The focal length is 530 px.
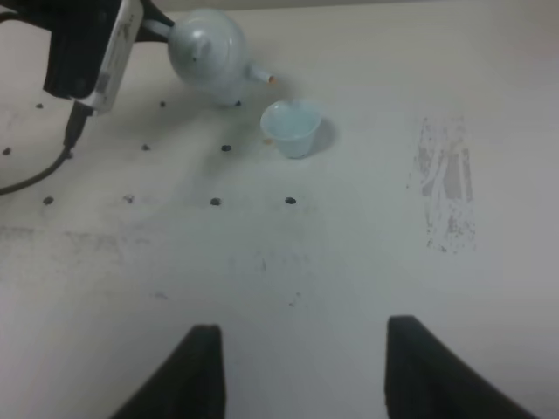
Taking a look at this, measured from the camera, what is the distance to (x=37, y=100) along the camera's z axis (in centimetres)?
64.8

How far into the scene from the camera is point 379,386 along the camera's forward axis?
37.1 cm

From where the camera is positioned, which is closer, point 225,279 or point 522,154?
point 225,279

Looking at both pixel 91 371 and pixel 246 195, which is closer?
pixel 91 371

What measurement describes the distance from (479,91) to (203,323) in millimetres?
371

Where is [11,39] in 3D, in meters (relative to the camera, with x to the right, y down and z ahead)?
(-0.380, -0.241, 0.756)

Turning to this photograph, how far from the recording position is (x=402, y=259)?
1.431 ft

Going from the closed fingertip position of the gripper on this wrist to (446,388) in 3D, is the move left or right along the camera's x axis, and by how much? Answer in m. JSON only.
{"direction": "right", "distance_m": 0.024}

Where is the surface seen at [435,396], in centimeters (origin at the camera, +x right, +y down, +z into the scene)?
(2.5, 3.0, 8.6)

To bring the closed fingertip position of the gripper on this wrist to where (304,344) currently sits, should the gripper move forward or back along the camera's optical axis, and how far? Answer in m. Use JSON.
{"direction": "forward", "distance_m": 0.278}

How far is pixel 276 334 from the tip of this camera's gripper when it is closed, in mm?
294

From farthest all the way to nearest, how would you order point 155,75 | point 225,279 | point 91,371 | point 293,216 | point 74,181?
point 155,75
point 74,181
point 293,216
point 225,279
point 91,371

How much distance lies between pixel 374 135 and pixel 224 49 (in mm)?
172

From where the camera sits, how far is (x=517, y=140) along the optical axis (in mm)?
509

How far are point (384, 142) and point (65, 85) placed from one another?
29.9 centimetres

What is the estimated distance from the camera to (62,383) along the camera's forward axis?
0.402 metres

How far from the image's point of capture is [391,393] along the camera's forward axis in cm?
11.5

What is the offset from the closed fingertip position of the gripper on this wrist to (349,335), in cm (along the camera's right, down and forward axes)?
(4.9, 6.4, 27.8)

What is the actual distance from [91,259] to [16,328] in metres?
0.080

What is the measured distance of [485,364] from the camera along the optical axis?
373 millimetres

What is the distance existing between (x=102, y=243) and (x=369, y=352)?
0.258m

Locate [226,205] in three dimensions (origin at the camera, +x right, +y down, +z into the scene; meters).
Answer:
(-0.052, -0.005, 0.499)

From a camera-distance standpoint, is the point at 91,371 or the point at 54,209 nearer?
the point at 91,371

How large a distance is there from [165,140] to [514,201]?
34.9 cm

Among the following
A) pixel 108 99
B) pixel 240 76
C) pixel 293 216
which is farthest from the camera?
pixel 240 76

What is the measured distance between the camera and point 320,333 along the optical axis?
40.2 centimetres

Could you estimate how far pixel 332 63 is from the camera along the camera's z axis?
62.7 centimetres
